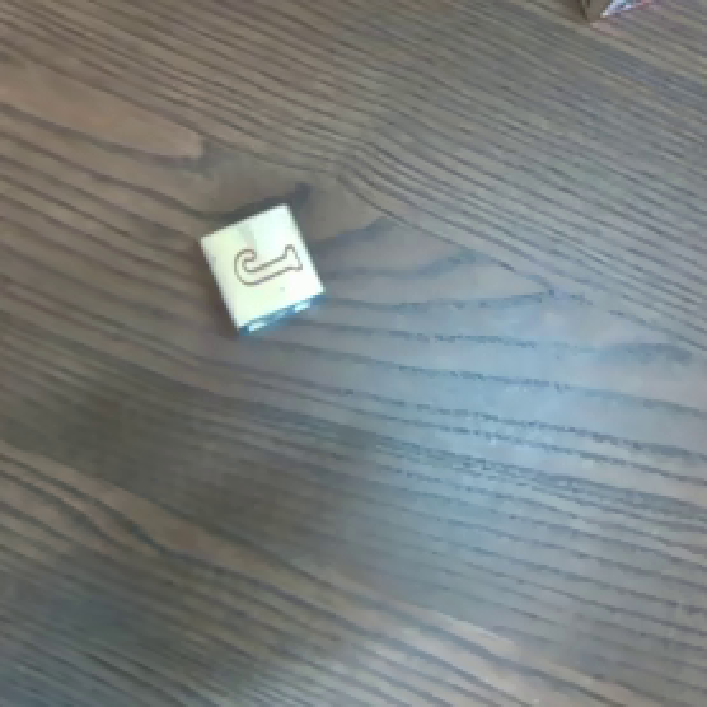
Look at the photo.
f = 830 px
What's the distance from my viewpoint to the pale wooden cube located at column 260, row 260?
1. 0.26 m
2. 0.14 m
3. 0.07 m

1.

Does the pale wooden cube located at column 260, row 260 surpass 0.04 m in width?
1. No
2. Yes

1.

